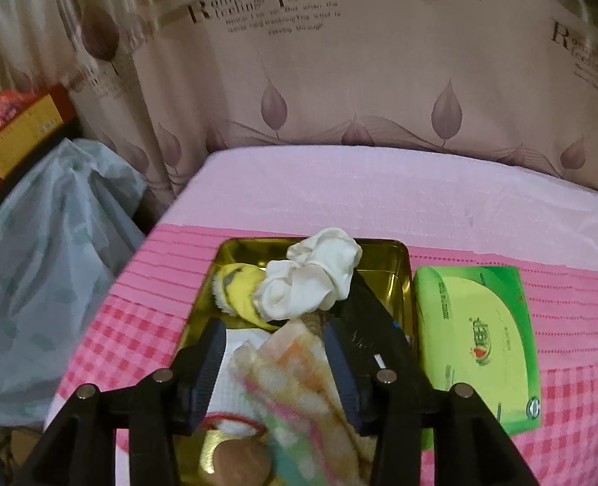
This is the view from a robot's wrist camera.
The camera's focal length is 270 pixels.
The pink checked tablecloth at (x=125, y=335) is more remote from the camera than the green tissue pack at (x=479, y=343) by 11.1 centimeters.
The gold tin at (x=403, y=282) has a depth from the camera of 21.5 centimeters.
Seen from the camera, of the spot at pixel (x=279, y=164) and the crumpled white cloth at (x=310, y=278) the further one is the spot at pixel (x=279, y=164).
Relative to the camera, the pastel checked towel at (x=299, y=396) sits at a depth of 12.8 centimeters.
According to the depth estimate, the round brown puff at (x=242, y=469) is 12.7 centimeters from the camera.
